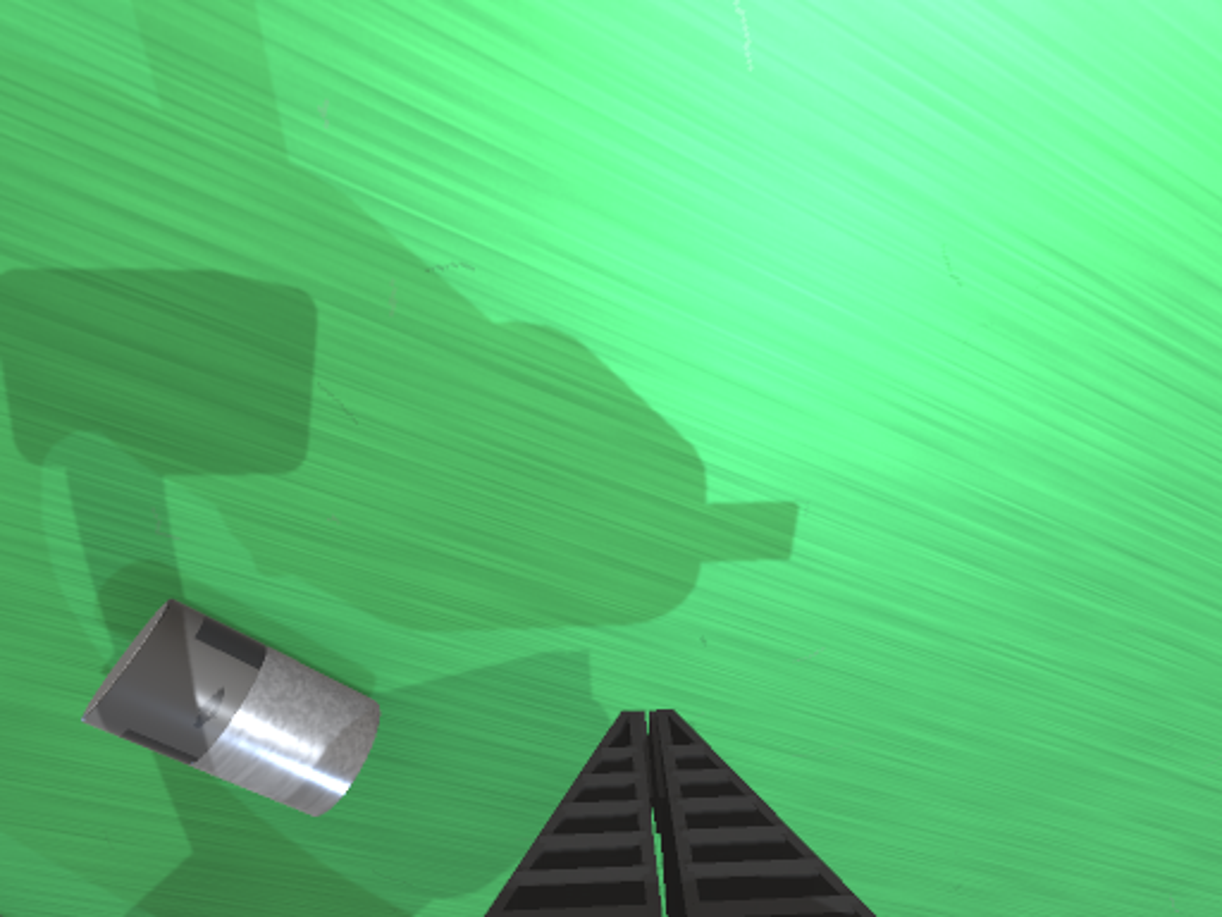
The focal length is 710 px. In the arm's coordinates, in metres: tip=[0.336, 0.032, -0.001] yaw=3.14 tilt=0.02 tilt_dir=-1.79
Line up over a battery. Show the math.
Battery: at (237, 710)
Spot straight below the gripper: (634, 614)
Error right in the image ≈ -0.080 m
Error up in the image ≈ -0.001 m
Image right, in the arm's axes = (cos(yaw), sin(yaw)) = (cos(3.14), sin(3.14)) = (-1.000, 0.002)
Image up, in the arm's axes = (-sin(yaw), cos(yaw)) = (-0.002, -1.000)
Move = error right × image right + error up × image up = -0.080 × (-1.000, 0.002) + (-0.001) × (-0.002, -1.000) = (0.080, 0.001) m
Target = tip + move = (0.336, 0.032) + (0.080, 0.001) = (0.416, 0.033) m
Distance to move = √(0.080² + 0.001²) = 0.080 m
Lined up already (within 0.02 m)? 0.080 ≥ 0.02, so no
